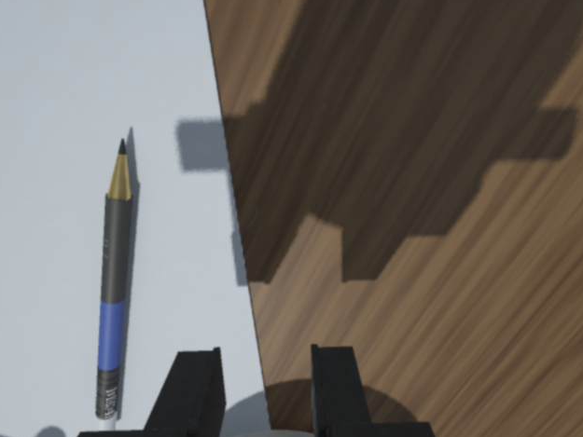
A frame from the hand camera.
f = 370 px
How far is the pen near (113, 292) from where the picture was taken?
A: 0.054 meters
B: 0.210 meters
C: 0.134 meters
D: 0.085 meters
C
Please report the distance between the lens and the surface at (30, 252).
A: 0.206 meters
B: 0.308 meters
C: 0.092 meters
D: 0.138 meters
D
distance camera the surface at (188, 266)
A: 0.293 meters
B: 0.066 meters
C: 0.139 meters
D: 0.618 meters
C
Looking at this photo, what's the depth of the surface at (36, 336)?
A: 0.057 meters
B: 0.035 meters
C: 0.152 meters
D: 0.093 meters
C
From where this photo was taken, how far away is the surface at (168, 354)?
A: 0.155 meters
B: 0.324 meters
A
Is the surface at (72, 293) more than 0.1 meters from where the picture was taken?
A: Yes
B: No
A
